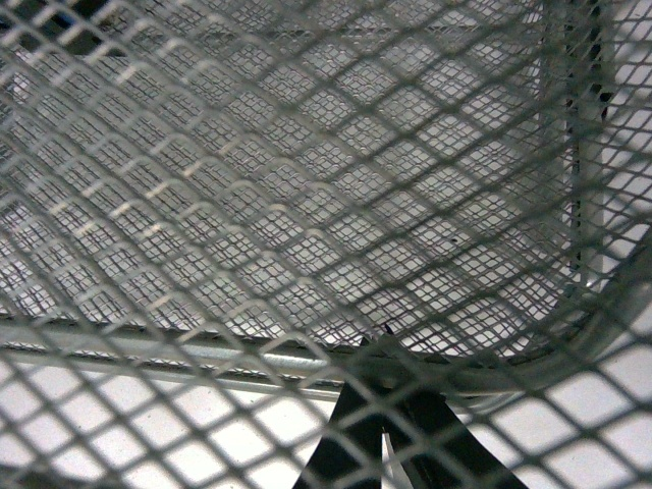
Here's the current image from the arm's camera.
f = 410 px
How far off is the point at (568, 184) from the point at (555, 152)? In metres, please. 0.011
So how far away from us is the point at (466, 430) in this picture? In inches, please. 2.6
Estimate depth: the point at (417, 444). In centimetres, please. 6.6
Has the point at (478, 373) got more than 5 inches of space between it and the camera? no
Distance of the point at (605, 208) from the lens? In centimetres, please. 11.5
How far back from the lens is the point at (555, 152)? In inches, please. 4.9
